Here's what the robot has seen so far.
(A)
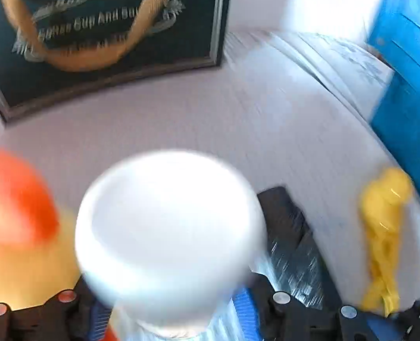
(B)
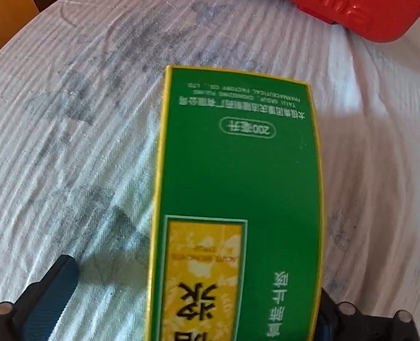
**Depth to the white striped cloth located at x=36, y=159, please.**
It's 97 mm away.

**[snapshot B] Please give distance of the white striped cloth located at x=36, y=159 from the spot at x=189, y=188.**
Roughly 88 mm in a straight line.

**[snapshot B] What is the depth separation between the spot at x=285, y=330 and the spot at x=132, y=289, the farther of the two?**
Depth difference is 34 mm.

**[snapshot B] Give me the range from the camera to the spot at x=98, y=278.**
It's 88 mm away.

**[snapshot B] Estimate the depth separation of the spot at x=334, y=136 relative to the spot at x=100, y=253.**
34 mm, approximately.

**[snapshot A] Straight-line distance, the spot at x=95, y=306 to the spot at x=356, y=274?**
About 172 mm apart.

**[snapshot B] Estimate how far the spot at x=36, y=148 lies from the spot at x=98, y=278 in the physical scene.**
Roughly 73 mm.

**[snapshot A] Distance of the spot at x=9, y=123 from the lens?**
It's roughly 188 mm from the lens.

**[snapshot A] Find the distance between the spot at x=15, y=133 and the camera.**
Roughly 184 mm.

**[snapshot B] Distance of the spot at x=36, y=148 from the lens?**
The depth is 99 mm.

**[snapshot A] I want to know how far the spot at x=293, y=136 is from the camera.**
Roughly 213 mm from the viewpoint.

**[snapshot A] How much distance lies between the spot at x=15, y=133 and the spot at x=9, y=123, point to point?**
Straight line: 22 mm.

